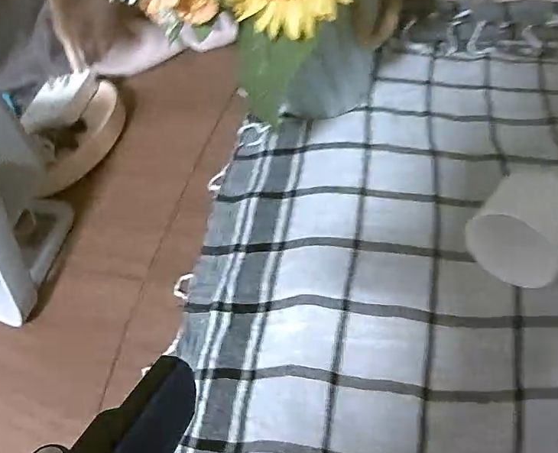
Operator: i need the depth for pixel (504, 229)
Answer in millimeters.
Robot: 272 mm
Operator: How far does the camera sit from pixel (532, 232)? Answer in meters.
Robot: 0.254 m
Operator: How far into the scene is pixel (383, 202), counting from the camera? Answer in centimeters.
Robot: 37.1 cm
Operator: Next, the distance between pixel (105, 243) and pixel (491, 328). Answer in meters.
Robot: 0.347 m
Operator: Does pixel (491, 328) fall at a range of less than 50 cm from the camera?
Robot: Yes
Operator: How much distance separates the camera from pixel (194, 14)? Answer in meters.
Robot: 0.291 m
